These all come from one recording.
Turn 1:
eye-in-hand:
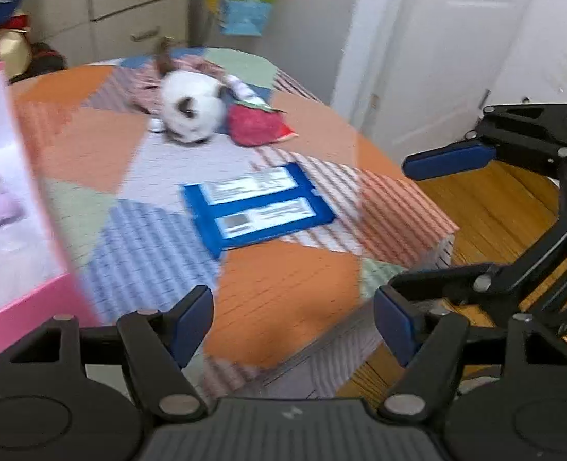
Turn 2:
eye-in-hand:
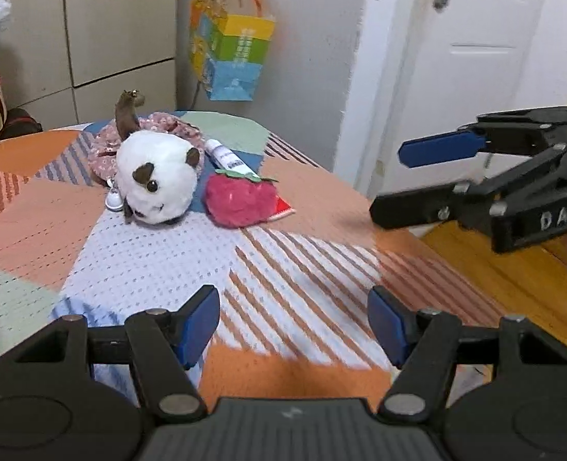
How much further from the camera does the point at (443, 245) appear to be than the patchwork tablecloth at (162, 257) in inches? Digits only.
40.9
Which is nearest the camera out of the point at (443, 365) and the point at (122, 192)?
point at (443, 365)
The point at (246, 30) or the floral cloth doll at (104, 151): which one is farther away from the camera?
point at (246, 30)
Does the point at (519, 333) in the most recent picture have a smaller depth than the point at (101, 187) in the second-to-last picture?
yes
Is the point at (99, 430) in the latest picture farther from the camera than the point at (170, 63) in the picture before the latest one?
no
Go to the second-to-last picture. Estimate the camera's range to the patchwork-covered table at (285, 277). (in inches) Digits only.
13.2
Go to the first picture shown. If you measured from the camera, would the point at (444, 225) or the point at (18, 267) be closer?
point at (18, 267)
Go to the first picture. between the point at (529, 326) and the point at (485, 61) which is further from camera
point at (485, 61)
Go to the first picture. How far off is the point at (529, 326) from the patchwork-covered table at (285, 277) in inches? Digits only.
10.3
